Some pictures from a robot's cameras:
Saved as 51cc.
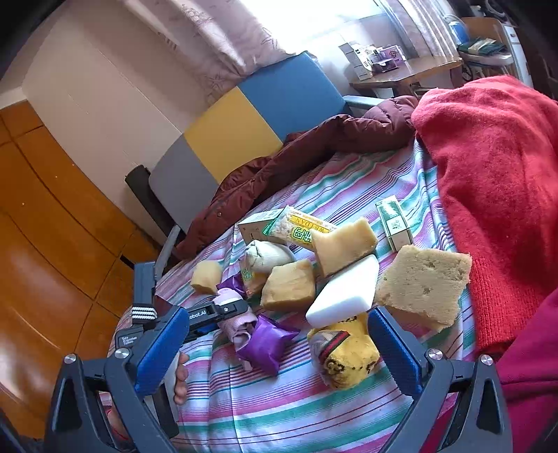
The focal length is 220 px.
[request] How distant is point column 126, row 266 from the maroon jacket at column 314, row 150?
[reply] My estimate is 54.5 inches.
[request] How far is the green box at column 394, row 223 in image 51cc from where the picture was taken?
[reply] Approximately 8.9 inches.
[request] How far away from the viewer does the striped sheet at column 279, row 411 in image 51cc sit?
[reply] Somewhere near 7.1 inches.
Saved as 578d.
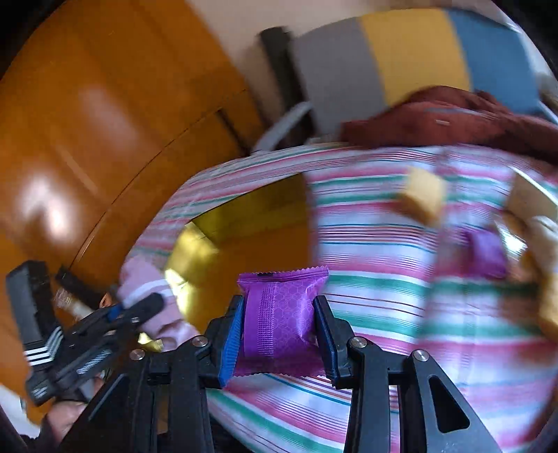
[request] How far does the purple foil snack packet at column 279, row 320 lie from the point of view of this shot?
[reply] The depth is 3.9 inches.
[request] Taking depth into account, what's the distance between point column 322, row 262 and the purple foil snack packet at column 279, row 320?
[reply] Best guess: 6.8 inches.
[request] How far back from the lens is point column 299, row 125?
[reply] I'd say 39.1 inches.
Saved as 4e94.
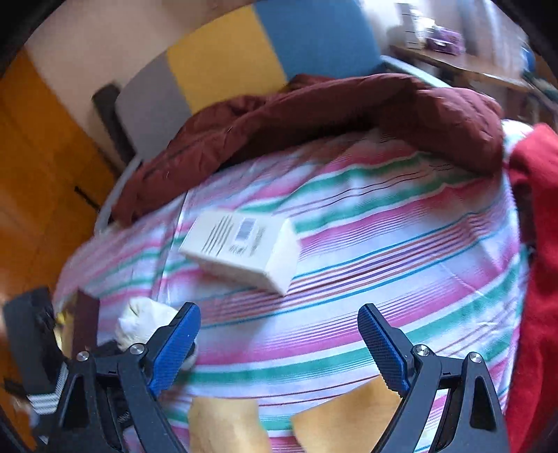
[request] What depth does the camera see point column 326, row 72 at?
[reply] 21.7 inches.
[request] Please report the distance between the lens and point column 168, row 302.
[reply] Estimated at 8.7 inches.
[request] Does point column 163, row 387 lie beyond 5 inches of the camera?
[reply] no
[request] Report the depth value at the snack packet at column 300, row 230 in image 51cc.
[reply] About 11.8 inches.
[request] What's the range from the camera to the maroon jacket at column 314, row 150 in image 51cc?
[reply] Estimated at 17.8 inches.
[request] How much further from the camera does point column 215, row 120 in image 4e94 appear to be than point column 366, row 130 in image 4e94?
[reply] Point column 215, row 120 in image 4e94 sits 4.3 inches further back.
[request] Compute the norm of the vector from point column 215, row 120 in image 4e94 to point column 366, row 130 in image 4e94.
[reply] Just about 11.3 inches.
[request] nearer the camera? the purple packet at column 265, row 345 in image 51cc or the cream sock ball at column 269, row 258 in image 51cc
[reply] Should be the purple packet.
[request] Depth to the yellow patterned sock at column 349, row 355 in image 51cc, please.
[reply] The depth is 5.8 inches.
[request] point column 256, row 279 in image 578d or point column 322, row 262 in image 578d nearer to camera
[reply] Point column 256, row 279 in image 578d is nearer the lens.
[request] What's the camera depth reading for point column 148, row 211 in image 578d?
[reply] Depth: 32.3 inches.
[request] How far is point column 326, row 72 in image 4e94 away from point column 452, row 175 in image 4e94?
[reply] Roughly 24.9 inches.
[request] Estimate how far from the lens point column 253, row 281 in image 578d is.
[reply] Close to 4.7 inches.
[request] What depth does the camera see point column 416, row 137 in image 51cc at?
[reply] I'd say 11.5 inches.
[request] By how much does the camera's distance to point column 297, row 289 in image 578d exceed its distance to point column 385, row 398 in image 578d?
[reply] 2.5 inches.
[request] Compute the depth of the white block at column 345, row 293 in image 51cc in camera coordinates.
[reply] Around 6.5 inches.
